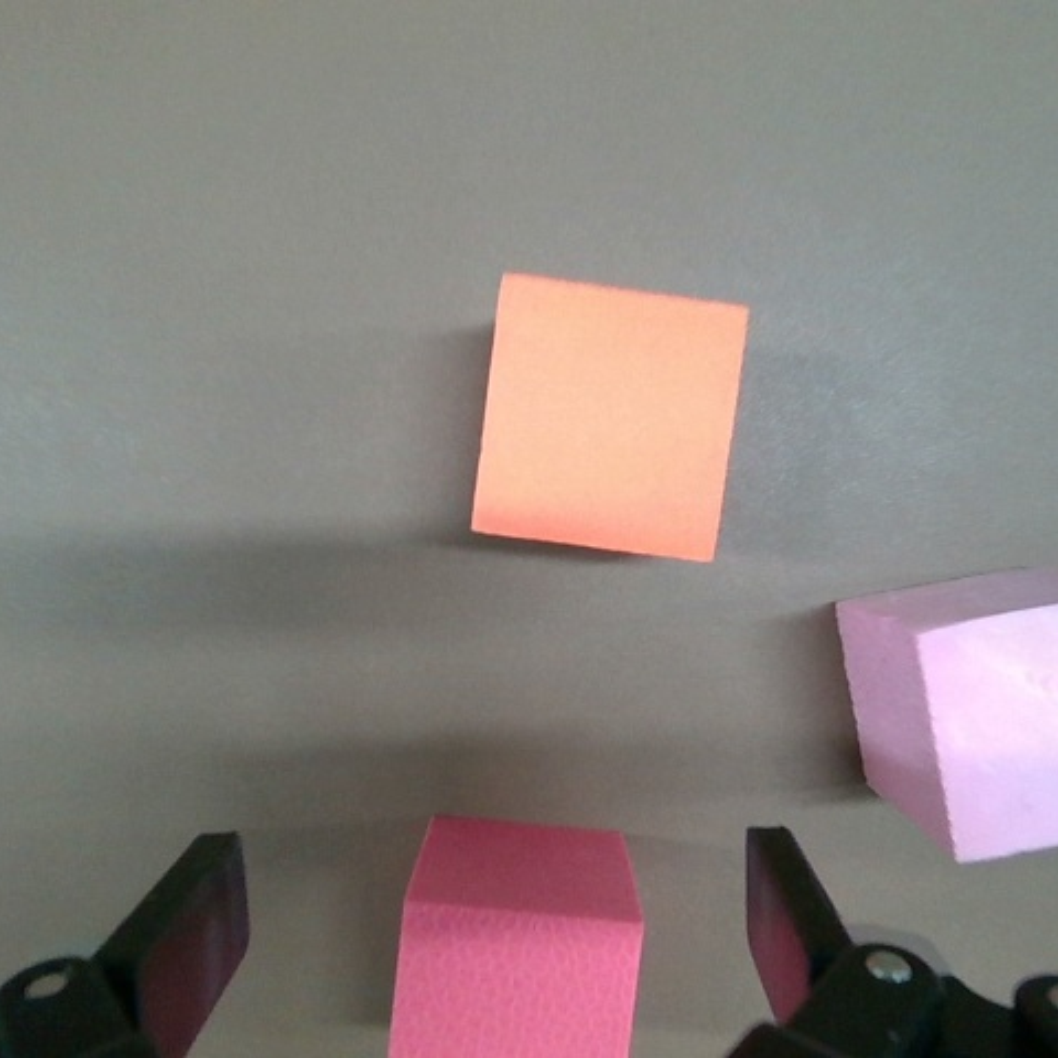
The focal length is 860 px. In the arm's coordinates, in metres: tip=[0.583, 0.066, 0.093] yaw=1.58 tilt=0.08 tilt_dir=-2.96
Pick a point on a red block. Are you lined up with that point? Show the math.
Red block: at (519, 959)
Going straight down, the gripper lands at: (520, 714)
Offset right in the image ≈ 0.002 m
Offset up in the image ≈ -0.046 m
Image right, in the arm's axes = (cos(yaw), sin(yaw)) = (cos(1.58), sin(1.58)) = (-0.009, 1.000)
Image up, in the arm's axes = (-sin(yaw), cos(yaw)) = (-1.000, -0.009)
Move = offset right · image right + offset up · image up = 0.002 · (-0.009, 1.000) + (-0.046) · (-1.000, -0.009) = (0.046, 0.002) m
Target = tip + move = (0.583, 0.066) + (0.046, 0.002) = (0.629, 0.068) m
Length of the move = √(0.046² + 0.002²) = 0.046 m
Lined up (within 0.02 m)? 0.046 ≥ 0.02, so no
